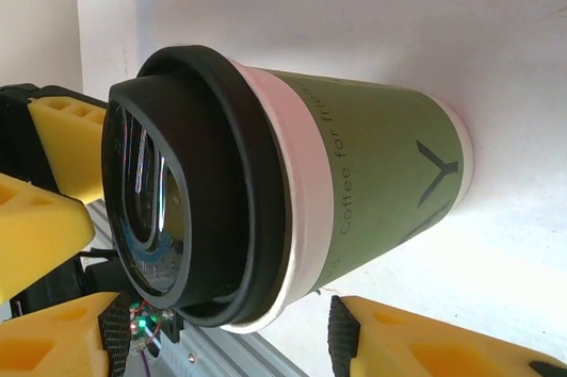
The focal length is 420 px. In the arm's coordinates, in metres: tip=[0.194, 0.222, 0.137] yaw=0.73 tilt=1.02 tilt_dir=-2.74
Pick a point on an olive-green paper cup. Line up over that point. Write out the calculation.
Olive-green paper cup: at (365, 176)
Where the gripper would land: (279, 296)
Gap right in the picture ≈ -0.002 m
Gap up in the picture ≈ 0.026 m
Picture right, in the arm's axes = (cos(yaw), sin(yaw)) = (cos(0.73), sin(0.73)) = (0.745, 0.667)
Picture up, in the arm's axes = (-sin(yaw), cos(yaw)) = (-0.667, 0.745)
Move = gap right * picture right + gap up * picture up = -0.002 * (0.745, 0.667) + 0.026 * (-0.667, 0.745) = (-0.019, 0.018) m
Goal = tip + move = (0.194, 0.222) + (-0.019, 0.018) = (0.175, 0.240) m
Length of the move = sqrt((-0.019)^2 + 0.018^2) = 0.026 m
Lined up to begin with (within 0.02 m)? 0.026 >= 0.02, so no
